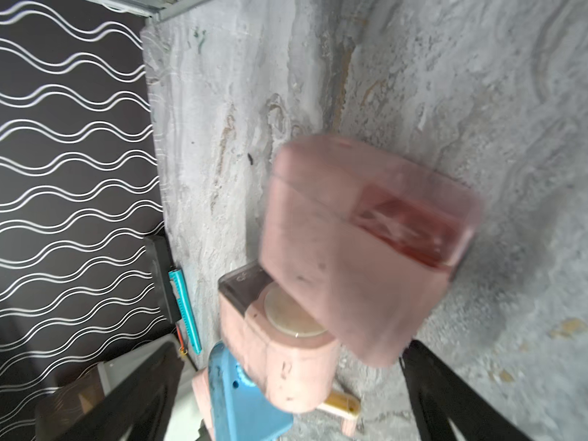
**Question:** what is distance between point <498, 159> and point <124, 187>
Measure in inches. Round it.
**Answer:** Around 20 inches.

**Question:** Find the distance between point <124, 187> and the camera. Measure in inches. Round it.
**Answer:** 17 inches or so.

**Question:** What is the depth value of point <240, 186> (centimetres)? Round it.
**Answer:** Somewhere near 23 centimetres.

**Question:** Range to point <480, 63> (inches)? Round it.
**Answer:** I'd estimate 4 inches.

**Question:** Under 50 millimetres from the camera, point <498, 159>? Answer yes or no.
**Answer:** no

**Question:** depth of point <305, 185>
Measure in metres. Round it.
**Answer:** Maybe 0.09 metres.

